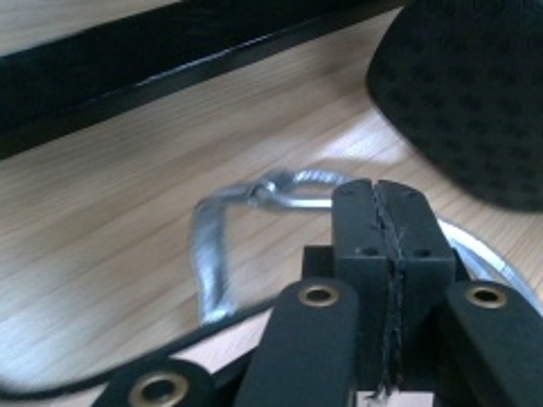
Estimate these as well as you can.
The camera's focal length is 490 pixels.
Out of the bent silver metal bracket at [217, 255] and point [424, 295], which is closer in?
Point [424, 295]
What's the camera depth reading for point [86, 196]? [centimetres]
Around 17.8 centimeters
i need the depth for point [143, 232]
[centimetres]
Around 17.7 centimeters
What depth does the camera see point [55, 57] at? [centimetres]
Around 18.2 centimeters
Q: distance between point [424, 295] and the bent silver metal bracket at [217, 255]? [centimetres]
Around 10.7 centimeters
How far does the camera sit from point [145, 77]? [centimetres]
Around 18.7 centimeters
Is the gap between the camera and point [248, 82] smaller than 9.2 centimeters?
No
